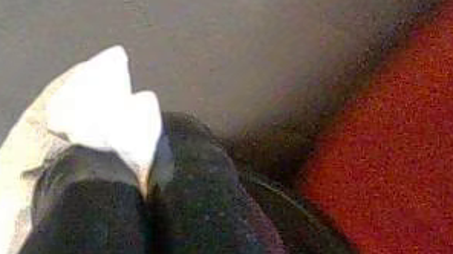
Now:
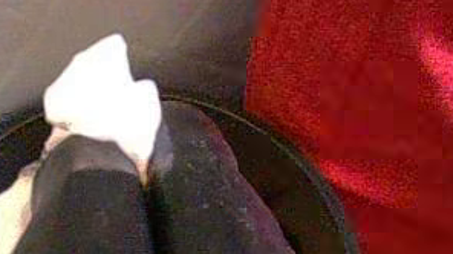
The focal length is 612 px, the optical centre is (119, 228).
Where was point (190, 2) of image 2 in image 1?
[267, 88]
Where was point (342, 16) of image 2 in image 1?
[424, 183]
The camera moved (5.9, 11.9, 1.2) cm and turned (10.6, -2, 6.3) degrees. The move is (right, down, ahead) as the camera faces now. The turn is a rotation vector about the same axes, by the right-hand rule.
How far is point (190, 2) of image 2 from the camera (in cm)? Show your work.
Same point in image 1: (267, 88)
Lens distortion: small
Corrected for the turn = (267, 88) rotated by (-10.6, 2, -6.3) degrees = (276, 187)
Shift in y = 187 − 2 = 185 px
Pixels from centre = 187 − 228 = -41 px
Depth = (focal length × move down − pixels from centre × move ahead) / shift = (612 × 11.9 − (-41) × 1.2) / 185 = (7282.8 − (-49.2)) / 185 = 7332 / 185 = 39.6 cm
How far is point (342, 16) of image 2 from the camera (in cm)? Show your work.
Same point in image 1: (424, 183)
Lens distortion: small
Corrected for the turn = (424, 183) rotated by (-10.6, 2, -6.3) degrees = (450, 261)
Shift in y = 261 − 16 = 245 px
Pixels from centre = 261 − 228 = 33 px
Depth = (focal length × move down − pixels from centre × move ahead) / shift = (612 × 11.9 − 33 × 1.2) / 245 = (7282.8 − 39.6) / 245 = 7243.2 / 245 = 29.6 cm
